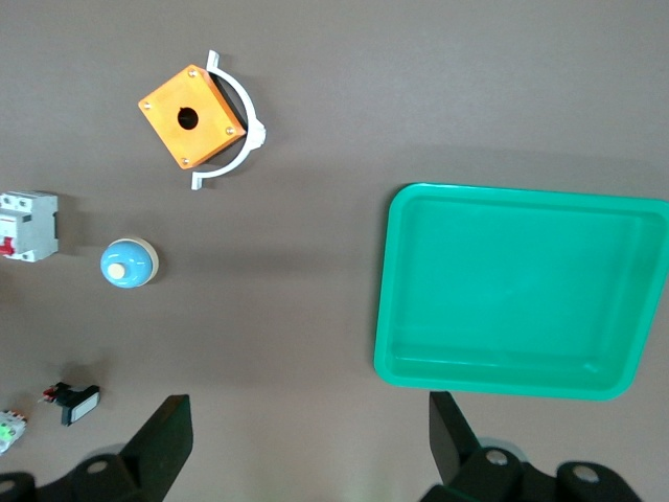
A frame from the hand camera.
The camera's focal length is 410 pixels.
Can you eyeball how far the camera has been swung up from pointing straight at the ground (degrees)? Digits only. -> 17
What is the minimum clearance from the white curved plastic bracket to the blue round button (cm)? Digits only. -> 10
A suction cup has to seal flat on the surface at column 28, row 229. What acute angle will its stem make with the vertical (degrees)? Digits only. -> 89
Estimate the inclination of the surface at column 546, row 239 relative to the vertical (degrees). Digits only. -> 90
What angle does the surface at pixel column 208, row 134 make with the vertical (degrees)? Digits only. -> 87
